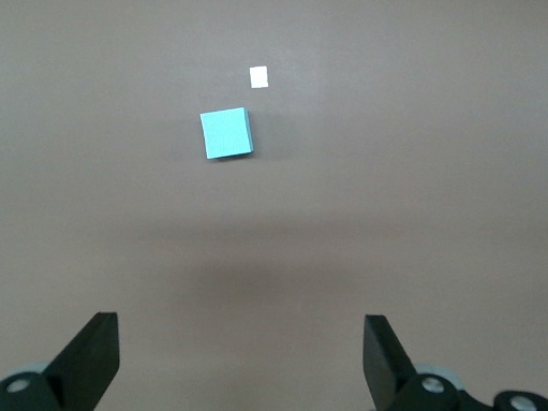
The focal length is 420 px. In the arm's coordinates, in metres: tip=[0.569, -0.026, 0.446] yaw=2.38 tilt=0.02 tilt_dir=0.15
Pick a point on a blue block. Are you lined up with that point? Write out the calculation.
Blue block: at (226, 128)
Where the gripper would land: (266, 175)
Error right in the image ≈ -0.051 m
Error up in the image ≈ 0.071 m
Image right, in the arm's axes = (cos(yaw), sin(yaw)) = (cos(2.38), sin(2.38)) = (-0.724, 0.690)
Image up, in the arm's axes = (-sin(yaw), cos(yaw)) = (-0.690, -0.724)
Move = error right × image right + error up × image up = -0.051 × (-0.724, 0.690) + 0.071 × (-0.690, -0.724) = (-0.012, -0.087) m
Goal = tip + move = (0.569, -0.026) + (-0.012, -0.087) = (0.557, -0.113) m
Length of the move = √((-0.012)² + (-0.087)²) = 0.088 m
Lined up (within 0.02 m)? 0.088 ≥ 0.02, so no
